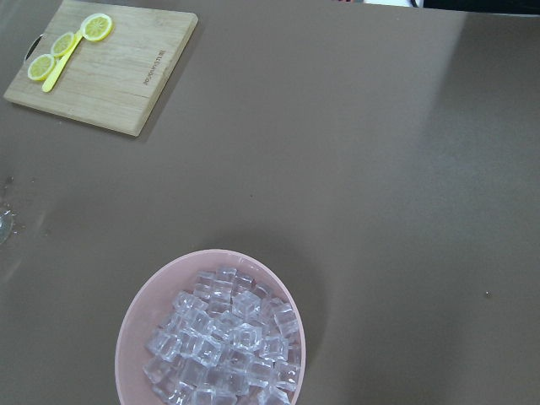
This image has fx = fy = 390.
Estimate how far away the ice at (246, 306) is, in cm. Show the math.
True size ≈ 2.9 cm
Edges: (246, 291), (246, 319)
Size in the image = 319 − 291 = 28 px
Depth = focal length × true size ÷ size in the image = 390 × 2.9 ÷ 28 = 40.4 cm
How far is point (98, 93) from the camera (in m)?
0.666
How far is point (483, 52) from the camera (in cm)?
51.2
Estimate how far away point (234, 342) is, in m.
0.404
